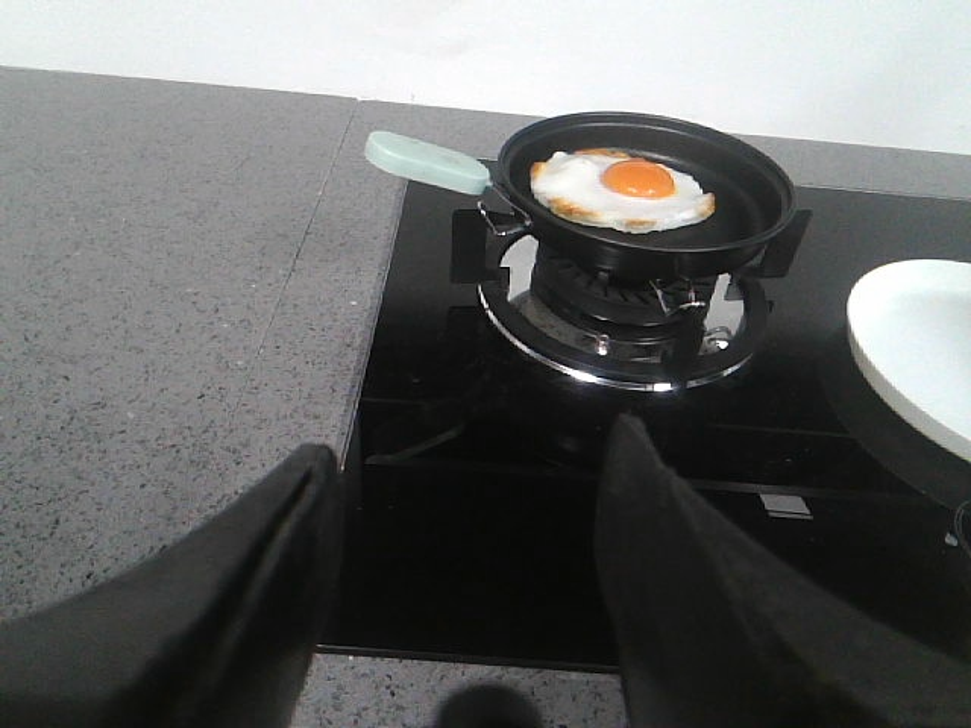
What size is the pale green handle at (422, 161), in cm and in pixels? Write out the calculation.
True size ≈ 6.2 cm
Edges: (367, 146), (489, 180)
Size in the image = √((489 - 367)² + (180 - 146)²) = 127 px
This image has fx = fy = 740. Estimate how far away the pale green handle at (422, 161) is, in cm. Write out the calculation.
Distance from the camera = focal length × true size / size in the image = 740 × 6.2 / 127 = 36.1 cm
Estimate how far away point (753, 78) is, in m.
0.653
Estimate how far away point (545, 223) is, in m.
0.375
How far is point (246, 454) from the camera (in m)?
0.355
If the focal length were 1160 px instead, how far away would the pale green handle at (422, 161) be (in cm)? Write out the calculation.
Distance from the camera = focal length × true size / size in the image = 1160 × 6.2 / 127 = 56.6 cm
